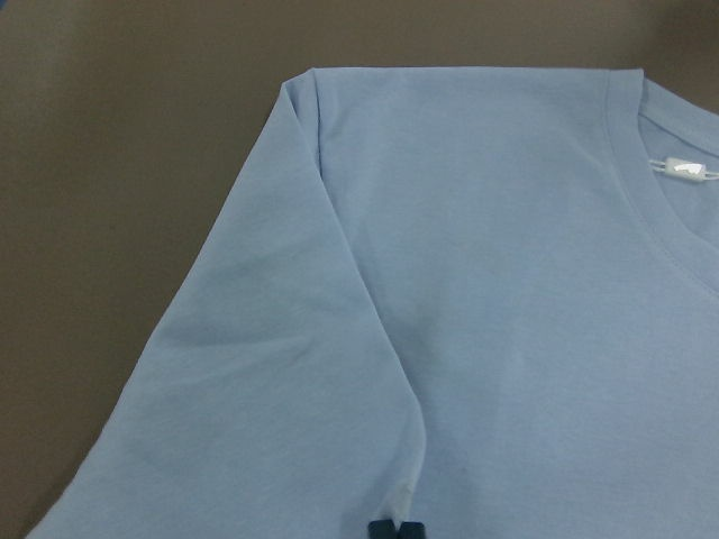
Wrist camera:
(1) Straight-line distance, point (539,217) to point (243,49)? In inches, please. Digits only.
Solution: 6.6
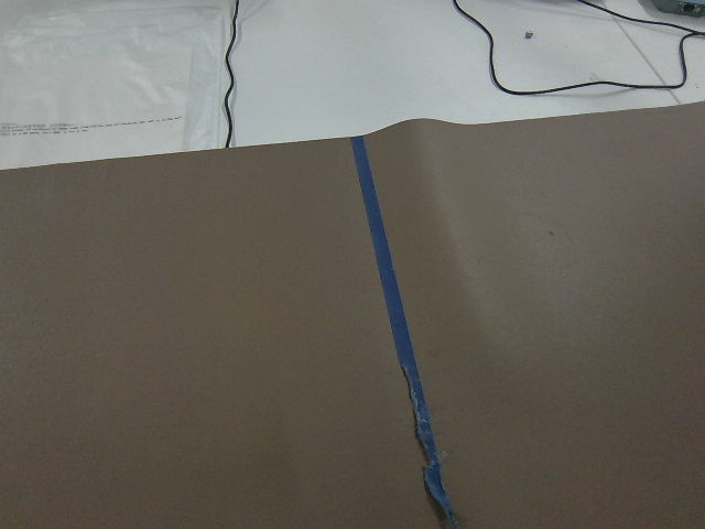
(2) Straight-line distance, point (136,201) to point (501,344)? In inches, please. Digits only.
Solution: 10.8
